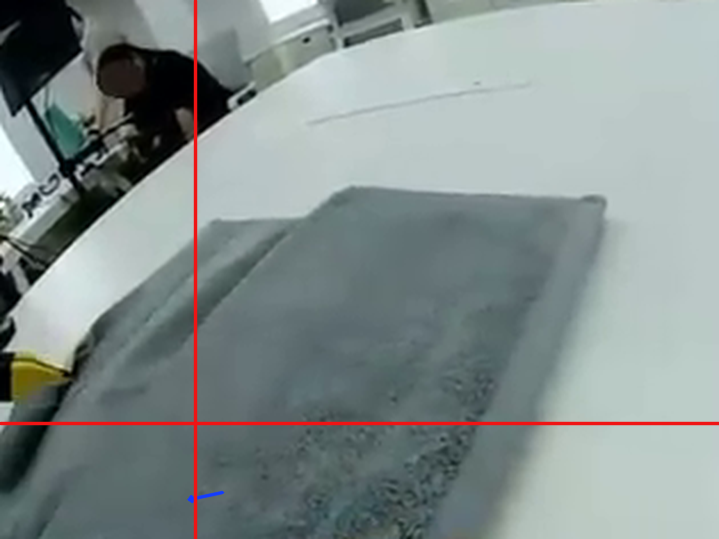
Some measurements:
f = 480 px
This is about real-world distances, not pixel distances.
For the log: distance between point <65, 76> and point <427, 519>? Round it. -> About 408 centimetres apart.
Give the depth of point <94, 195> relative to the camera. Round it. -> I'd estimate 186 centimetres.
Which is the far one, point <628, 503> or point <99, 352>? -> That's point <99, 352>.
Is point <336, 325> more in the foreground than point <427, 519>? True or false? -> false
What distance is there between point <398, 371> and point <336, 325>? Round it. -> Roughly 5 centimetres in a straight line.
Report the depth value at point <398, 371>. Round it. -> It's 17 centimetres away.
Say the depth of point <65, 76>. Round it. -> 303 centimetres, roughly.
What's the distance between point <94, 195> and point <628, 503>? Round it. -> Around 218 centimetres, point to point.
